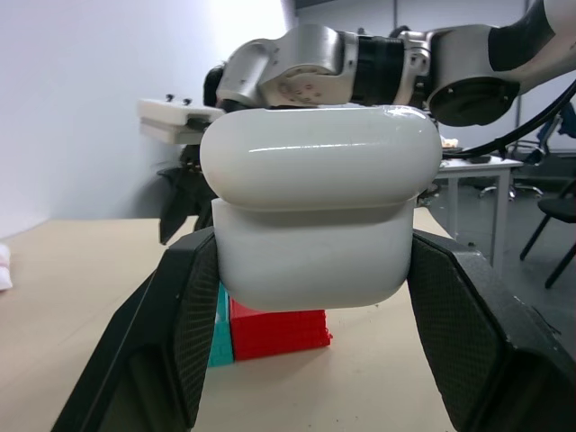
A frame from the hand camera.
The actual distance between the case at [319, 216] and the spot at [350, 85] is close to 24.4cm.
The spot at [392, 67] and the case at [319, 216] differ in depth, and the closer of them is the case at [319, 216].
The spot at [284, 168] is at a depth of 7.5cm.
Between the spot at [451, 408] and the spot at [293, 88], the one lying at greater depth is the spot at [293, 88].
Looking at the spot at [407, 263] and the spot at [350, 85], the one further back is the spot at [350, 85].
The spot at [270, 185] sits 7.6cm from the camera.
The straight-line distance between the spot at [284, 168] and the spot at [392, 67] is 25.9cm.
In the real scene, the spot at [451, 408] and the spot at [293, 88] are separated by 27.3cm, point to point.
